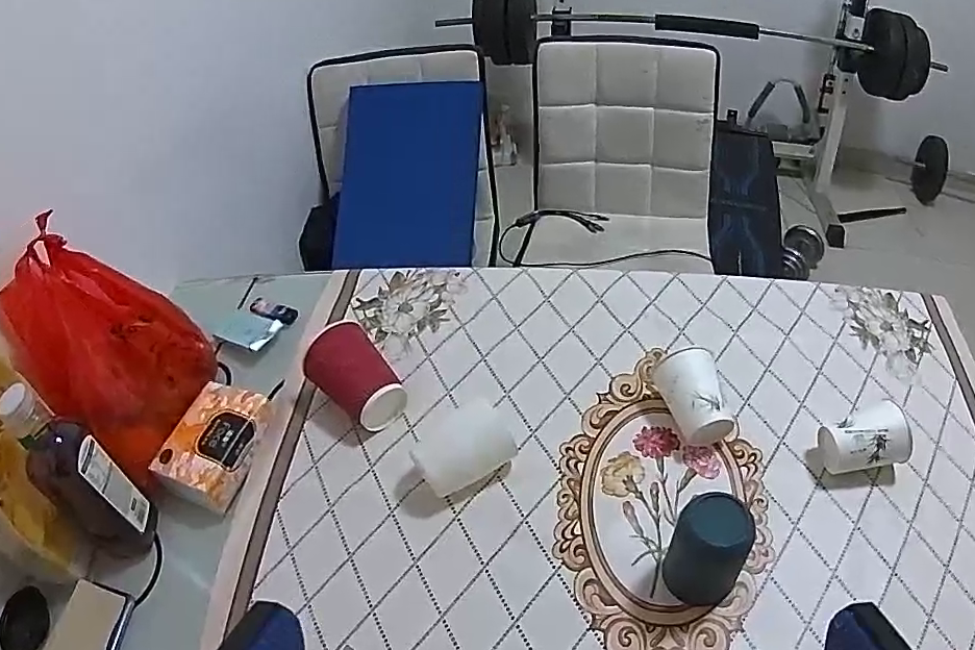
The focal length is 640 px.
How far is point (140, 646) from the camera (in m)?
0.543
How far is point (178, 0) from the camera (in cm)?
72.5
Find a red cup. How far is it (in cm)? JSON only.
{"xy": [344, 361], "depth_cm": 67.9}
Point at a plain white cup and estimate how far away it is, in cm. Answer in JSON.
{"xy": [876, 436], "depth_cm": 61.9}
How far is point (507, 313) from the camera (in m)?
0.826
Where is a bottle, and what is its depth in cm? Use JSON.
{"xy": [72, 465], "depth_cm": 49.0}
